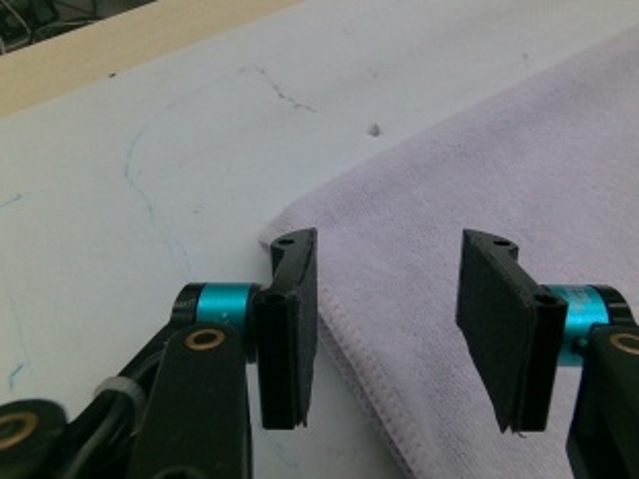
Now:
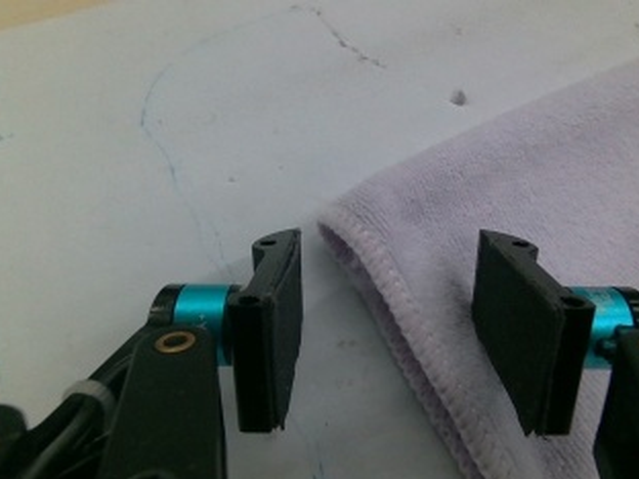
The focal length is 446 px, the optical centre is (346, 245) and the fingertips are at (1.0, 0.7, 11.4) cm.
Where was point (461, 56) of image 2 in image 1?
[377, 95]
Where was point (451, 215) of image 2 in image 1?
[359, 223]
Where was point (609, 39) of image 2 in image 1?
[500, 69]
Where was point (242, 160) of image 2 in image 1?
[203, 196]
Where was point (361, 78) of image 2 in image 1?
[296, 122]
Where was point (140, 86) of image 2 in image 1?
[123, 146]
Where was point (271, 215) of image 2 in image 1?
[226, 237]
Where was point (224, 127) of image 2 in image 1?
[189, 172]
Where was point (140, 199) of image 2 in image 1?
[127, 233]
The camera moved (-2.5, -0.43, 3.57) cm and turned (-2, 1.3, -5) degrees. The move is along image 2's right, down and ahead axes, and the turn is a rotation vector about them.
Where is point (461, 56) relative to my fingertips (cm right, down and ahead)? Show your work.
Match in image 1: (377, 95)
Lens distortion: small
With the camera's turn undone = (377, 95) rotated by (2, -1.3, 5) degrees = (381, 81)
Parallax in x = 381 - 461 = -80 px
Pixels from centre = 381 - 346 = 35 px
Depth = (focal length * move right - pixels from centre * move ahead) / parallax = (446 * (-2.5) - 35 * 3.57) / (-80) = (-1115 - 124.95) / (-80) = -1239.95 / (-80) = 15.5 cm
Right of the camera = (x - centre x) * depth / focal length = (461 - 346) * 15.5 / 446 = 4.0 cm
Down from the camera = (y - centre y) * depth / focal length = (56 - 245) * 15.5 / 446 = -6.6 cm
Offset = (right, down, depth) - fingertips = (4.0, -6.6, 15.5) - (1.0, 0.7, 11.4) = (3.0, -7.3, 4.1) cm
Would closing now pinch that exact spot? no
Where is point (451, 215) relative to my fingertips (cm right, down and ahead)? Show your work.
Match in image 1: (359, 223)
Lens distortion: small
With the camera's turn undone = (359, 223) rotated by (2, -1.3, 5) degrees = (351, 208)
Parallax in x = 351 - 451 = -100 px
Pixels from centre = 351 - 346 = 5 px
Depth = (focal length * move right - pixels from centre * move ahead) / parallax = (446 * (-2.5) - 5 * 3.57) / (-100) = (-1115 - 17.85) / (-100) = -1132.85 / (-100) = 11.3 cm
Right of the camera = (x - centre x) * depth / focal length = (451 - 346) * 11.3 / 446 = 2.7 cm
Down from the camera = (y - centre y) * depth / focal length = (215 - 245) * 11.3 / 446 = -0.8 cm
Offset = (right, down, depth) - fingertips = (2.7, -0.8, 11.3) - (1.0, 0.7, 11.4) = (1.7, -1.5, -0.1) cm
Would closing now pinch that exact spot? maybe
